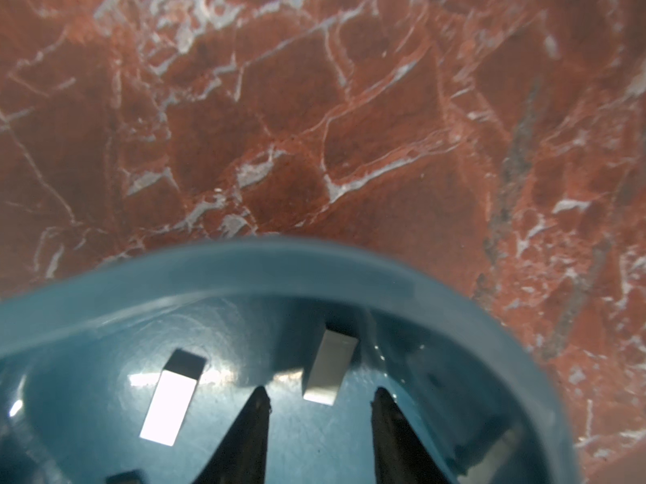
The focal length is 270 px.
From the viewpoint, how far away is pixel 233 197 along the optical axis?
0.092 meters

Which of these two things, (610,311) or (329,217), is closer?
(329,217)

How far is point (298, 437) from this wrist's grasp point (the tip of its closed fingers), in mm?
28

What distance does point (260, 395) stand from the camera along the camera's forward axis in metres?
0.086

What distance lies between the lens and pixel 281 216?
0.313ft

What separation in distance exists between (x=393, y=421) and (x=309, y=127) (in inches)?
3.40

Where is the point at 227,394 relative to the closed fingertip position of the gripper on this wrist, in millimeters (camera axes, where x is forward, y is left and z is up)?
(8, 33, -3)

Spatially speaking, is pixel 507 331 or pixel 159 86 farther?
pixel 507 331

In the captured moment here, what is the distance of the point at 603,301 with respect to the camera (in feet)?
0.390

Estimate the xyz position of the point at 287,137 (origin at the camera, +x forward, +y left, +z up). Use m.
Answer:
(0.091, 0.012, 0.033)

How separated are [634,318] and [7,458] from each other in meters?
0.247

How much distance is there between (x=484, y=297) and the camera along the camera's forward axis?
111mm

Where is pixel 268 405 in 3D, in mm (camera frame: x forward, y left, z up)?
(90, 18, -51)

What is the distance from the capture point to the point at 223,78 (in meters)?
0.085

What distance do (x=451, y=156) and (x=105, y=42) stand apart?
11.5 cm

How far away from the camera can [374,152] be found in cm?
9.5

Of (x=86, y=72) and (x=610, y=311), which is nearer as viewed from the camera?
(x=86, y=72)

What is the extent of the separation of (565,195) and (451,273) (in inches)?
2.04

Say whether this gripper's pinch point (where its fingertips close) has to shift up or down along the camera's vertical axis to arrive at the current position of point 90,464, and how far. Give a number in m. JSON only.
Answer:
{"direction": "down", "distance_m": 0.026}

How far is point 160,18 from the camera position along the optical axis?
80 millimetres

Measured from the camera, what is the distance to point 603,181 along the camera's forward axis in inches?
4.25

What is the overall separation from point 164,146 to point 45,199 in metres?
0.041

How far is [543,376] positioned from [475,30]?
0.437 feet

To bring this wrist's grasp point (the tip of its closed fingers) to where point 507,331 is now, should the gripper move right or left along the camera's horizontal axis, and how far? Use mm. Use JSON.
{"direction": "right", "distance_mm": 80}

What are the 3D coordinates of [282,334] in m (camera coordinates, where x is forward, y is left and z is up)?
(0.099, 0.015, -0.032)
